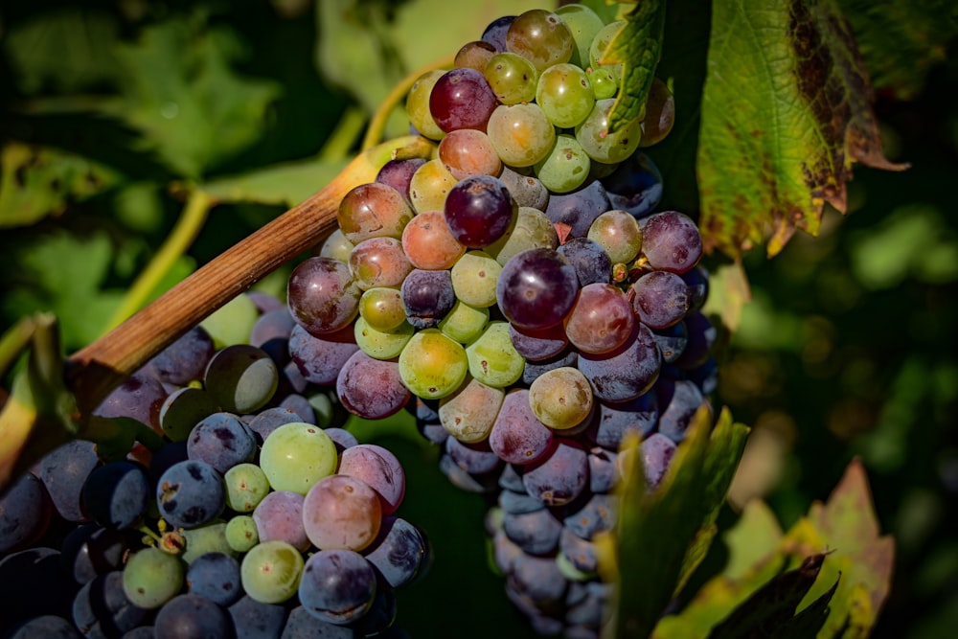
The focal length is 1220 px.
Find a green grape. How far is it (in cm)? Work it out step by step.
Location: (297, 457)
Edge pixels: (260, 467), (335, 445)
Apparent size = √((335 - 260)² + (467 - 445)²) = 78 px
Real size ≈ 1.4 cm
Distance = focal length · real size / apparent size = 1220 · 1.4 / 78 = 21.9 cm
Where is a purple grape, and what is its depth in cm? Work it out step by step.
Location: (536, 288)
Edge pixels: (509, 320), (565, 258)
Apparent size = √((565 - 509)² + (320 - 258)²) = 84 px
Real size ≈ 1.5 cm
Distance = focal length · real size / apparent size = 1220 · 1.5 / 84 = 21.8 cm
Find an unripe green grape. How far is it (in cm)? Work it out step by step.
Location: (432, 364)
Edge pixels: (427, 329), (438, 399)
Apparent size = √((438 - 427)² + (399 - 329)²) = 71 px
Real size ≈ 1.3 cm
Distance = focal length · real size / apparent size = 1220 · 1.3 / 71 = 22.3 cm
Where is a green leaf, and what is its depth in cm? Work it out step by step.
Location: (191, 94)
Edge pixels: (143, 33), (235, 153)
Apparent size = √((235 - 143)² + (153 - 33)²) = 151 px
Real size ≈ 4.4 cm
Distance = focal length · real size / apparent size = 1220 · 4.4 / 151 = 35.5 cm
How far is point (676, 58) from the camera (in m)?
0.25
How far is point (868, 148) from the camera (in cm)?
26.6
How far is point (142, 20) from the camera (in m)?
0.35
